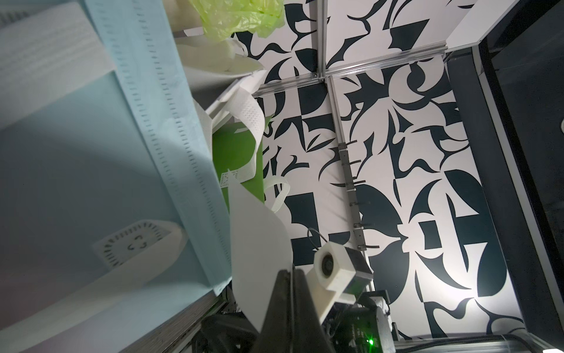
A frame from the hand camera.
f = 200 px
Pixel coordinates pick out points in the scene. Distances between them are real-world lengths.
est. distance pixel (138, 194) to pixel (328, 288): 0.163 m
pixel (398, 105) rearward offset from pixel (349, 291): 0.637 m
pixel (234, 100) distance from viewpoint: 0.172 m
dist pixel (398, 105) to pixel (437, 164): 0.269 m
pixel (437, 164) depth from viewpoint: 0.772 m
pixel (138, 194) z-depth: 0.110 m
depth at pixel (328, 288): 0.178 m
